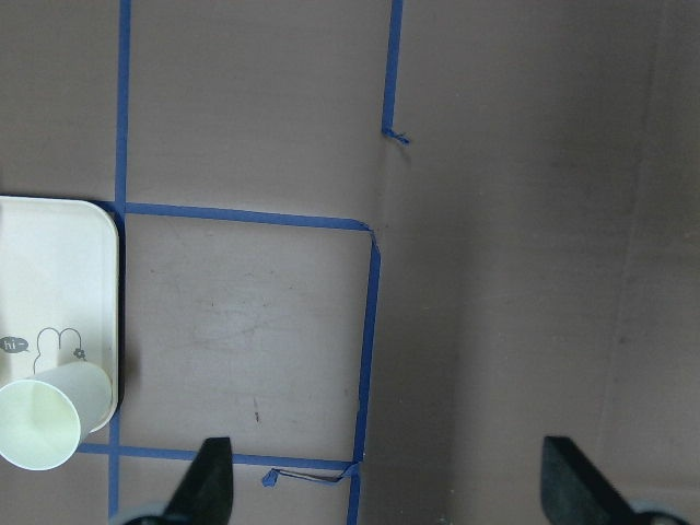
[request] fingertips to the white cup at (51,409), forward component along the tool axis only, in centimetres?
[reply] Roughly 30.5 cm.
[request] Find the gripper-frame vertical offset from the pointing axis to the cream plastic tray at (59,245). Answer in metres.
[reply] It's 0.039 m up.
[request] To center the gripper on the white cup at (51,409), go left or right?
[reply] Looks like left.
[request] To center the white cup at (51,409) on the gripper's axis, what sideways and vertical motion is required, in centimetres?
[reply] Go 29.9 cm left and 11.5 cm down.
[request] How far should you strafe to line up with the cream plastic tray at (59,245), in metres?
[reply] My estimate is 0.289 m left.
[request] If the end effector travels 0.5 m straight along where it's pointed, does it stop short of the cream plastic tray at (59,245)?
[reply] No.
